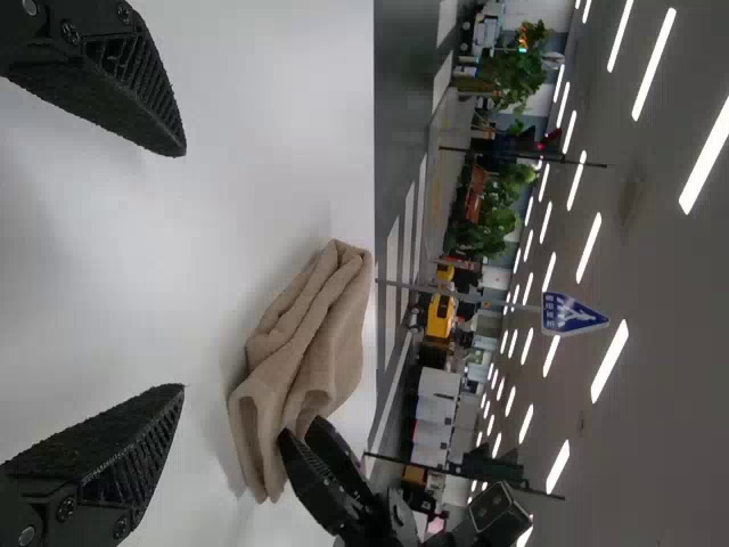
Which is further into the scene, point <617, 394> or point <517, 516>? Point <617, 394>.
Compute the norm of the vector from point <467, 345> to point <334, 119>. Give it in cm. 988 cm.
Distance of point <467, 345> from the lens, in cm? 989 cm.
